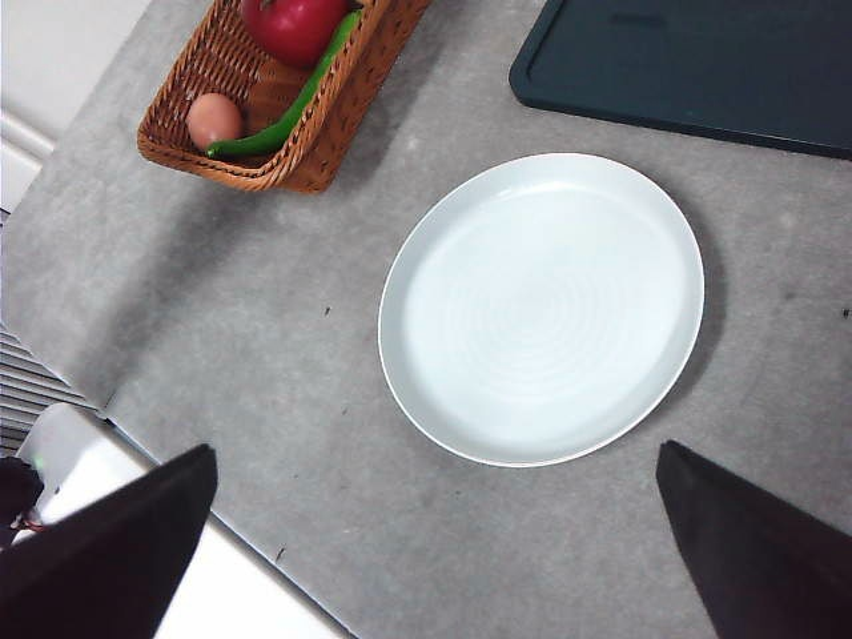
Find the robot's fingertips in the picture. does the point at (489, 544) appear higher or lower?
lower
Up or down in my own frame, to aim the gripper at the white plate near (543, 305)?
down
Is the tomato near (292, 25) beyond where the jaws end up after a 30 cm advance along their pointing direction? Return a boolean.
true
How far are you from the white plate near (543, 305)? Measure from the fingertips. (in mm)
230
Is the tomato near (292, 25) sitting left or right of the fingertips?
left
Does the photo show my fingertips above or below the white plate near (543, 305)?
below
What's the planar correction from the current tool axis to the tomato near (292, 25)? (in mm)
left 112, then up 114
